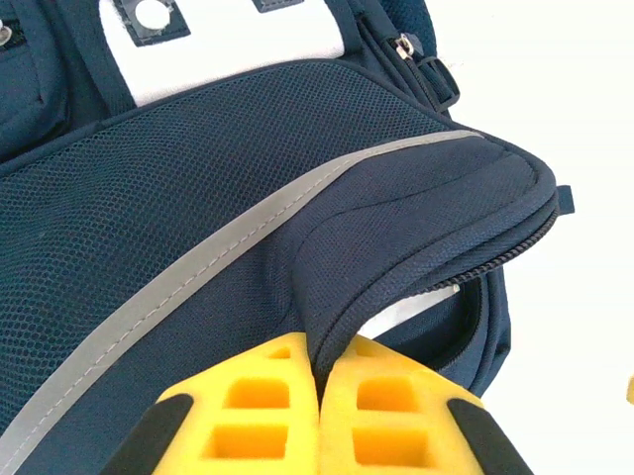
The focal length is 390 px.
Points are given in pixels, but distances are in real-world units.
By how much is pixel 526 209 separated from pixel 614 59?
0.40 m

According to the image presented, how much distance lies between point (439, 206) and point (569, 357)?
307 millimetres

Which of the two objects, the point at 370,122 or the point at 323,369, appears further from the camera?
the point at 370,122

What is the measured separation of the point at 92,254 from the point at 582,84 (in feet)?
1.39

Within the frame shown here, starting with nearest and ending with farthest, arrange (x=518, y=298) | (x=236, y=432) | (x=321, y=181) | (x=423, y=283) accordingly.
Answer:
(x=236, y=432)
(x=423, y=283)
(x=321, y=181)
(x=518, y=298)

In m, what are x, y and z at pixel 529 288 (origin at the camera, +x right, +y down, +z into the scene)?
(0.177, 0.042, 0.317)

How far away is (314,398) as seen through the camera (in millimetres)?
65

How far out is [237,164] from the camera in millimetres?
130

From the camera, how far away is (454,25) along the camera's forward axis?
0.32 meters

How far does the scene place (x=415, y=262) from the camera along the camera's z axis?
0.08 meters

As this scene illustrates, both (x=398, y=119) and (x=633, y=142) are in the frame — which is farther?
(x=633, y=142)

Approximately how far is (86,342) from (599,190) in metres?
0.41

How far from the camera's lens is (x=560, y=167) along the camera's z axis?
339 mm

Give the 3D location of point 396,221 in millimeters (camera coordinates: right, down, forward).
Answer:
(20, -4, 95)

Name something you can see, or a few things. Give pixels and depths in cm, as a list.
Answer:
- backpack [198, 219]: 12.2 cm

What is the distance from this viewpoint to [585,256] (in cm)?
33.6

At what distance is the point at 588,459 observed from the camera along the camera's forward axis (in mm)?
312

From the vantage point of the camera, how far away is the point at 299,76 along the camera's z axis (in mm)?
148
